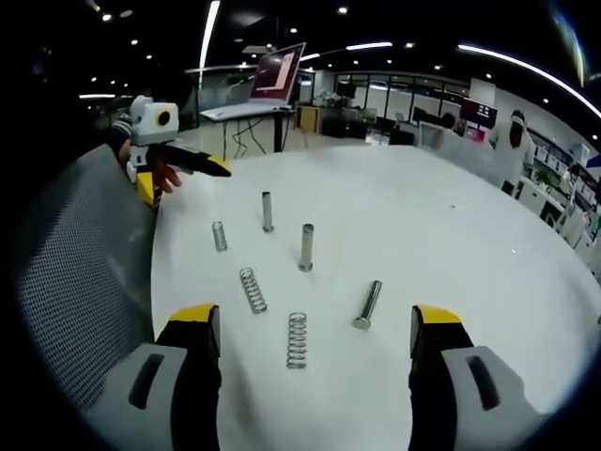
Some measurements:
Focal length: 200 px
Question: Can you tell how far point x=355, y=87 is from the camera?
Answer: 441.2 cm from the camera.

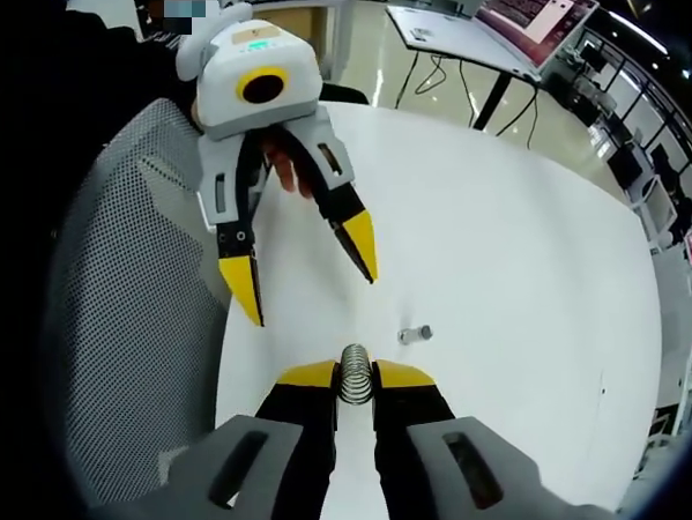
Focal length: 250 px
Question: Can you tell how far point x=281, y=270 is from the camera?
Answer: 25.1 cm from the camera.

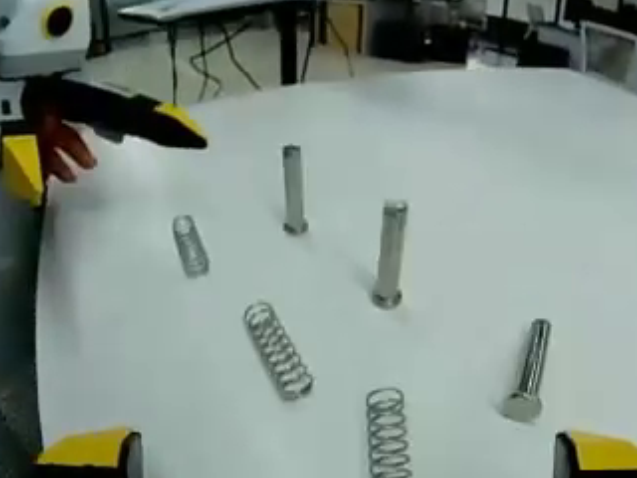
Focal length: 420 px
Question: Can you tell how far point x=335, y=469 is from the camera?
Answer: 14.6 cm from the camera.

